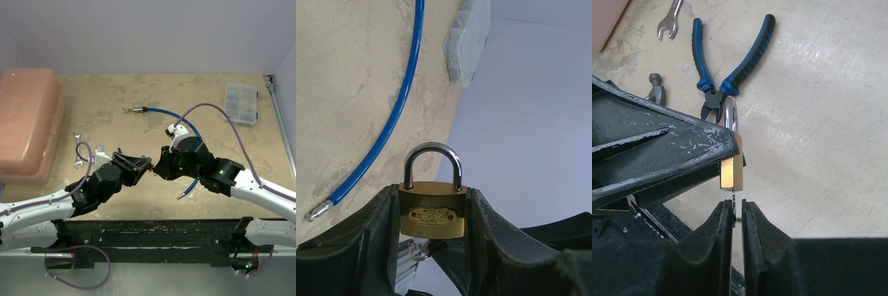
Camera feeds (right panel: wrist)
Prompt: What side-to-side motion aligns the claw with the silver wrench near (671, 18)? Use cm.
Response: Probably 10.3 centimeters to the left.

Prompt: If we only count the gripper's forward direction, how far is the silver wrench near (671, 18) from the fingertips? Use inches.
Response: Roughly 13.4 inches.

